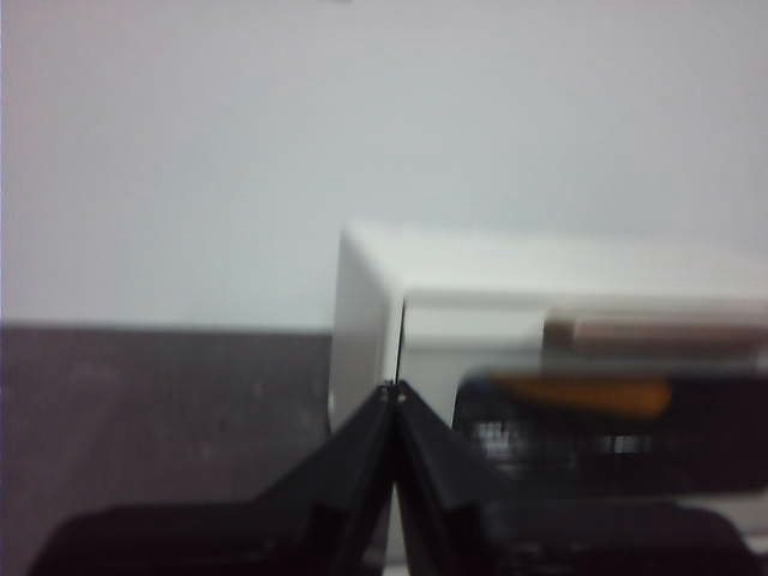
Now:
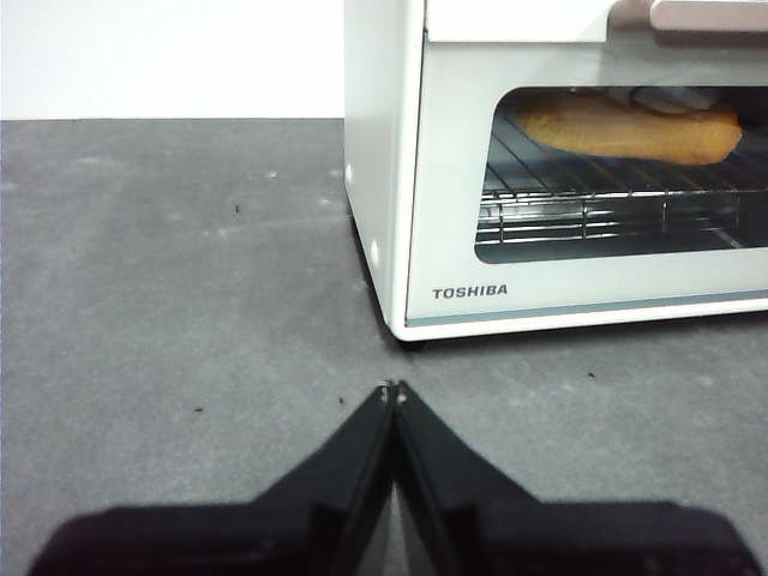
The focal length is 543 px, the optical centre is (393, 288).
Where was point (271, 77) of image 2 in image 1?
[266, 296]
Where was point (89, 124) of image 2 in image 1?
[91, 328]
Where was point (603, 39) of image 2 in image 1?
[540, 349]
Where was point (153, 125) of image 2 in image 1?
[151, 332]
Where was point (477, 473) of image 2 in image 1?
on the gripper
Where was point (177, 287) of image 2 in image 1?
hidden
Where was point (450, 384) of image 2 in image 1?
out of view
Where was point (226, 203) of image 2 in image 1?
[212, 418]
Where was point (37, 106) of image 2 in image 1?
[46, 308]
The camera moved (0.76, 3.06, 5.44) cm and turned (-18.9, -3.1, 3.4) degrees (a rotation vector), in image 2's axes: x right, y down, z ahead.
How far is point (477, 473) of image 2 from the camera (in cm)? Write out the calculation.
In image 1: it moves with the camera, so can't triangulate
Estimated depth ~ 8.5 cm
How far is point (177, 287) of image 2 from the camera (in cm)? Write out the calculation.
In image 1: hidden, so can't triangulate
Estimated depth ~ 35.9 cm
